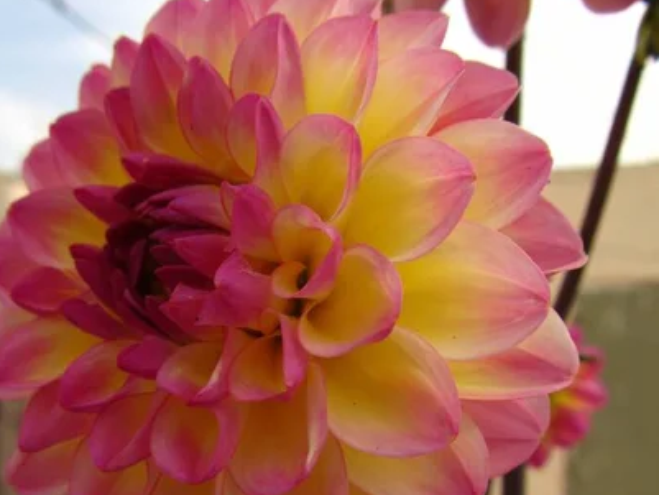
1. I'm about to grab the dahlia petal @ (474, 293). How wide is it?
2.4 cm
2. From where this photo was taken, how far away is the pink and yellow dahlia flower @ (276, 298)?
23.5 cm
3. The dahlia petal @ (474, 293) is how far from the camera?
23.0 cm
4. Measure the straight-line distance from the pink and yellow dahlia flower @ (276, 298) to the dahlia petal @ (474, 293).
3.3 cm
